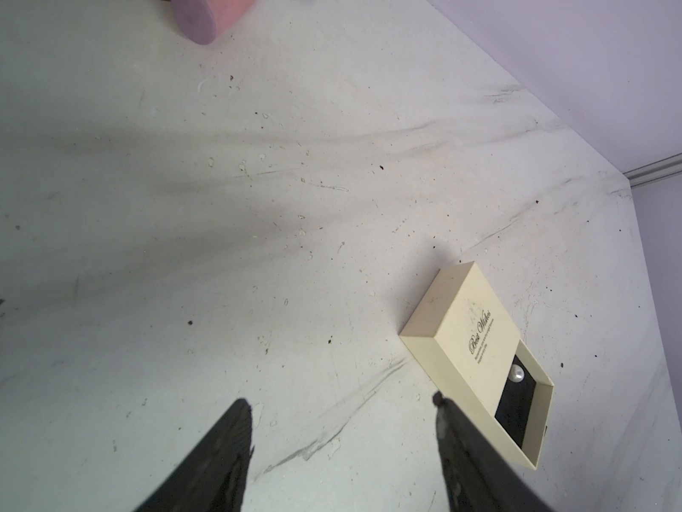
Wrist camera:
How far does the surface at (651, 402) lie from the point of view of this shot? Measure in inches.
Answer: 17.9 in
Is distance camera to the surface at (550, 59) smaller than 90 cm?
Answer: yes
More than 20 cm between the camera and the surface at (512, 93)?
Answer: yes
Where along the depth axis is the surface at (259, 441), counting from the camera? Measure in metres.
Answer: 0.164 m
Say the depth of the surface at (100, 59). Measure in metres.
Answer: 0.161 m
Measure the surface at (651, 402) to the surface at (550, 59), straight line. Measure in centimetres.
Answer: 53.6 cm
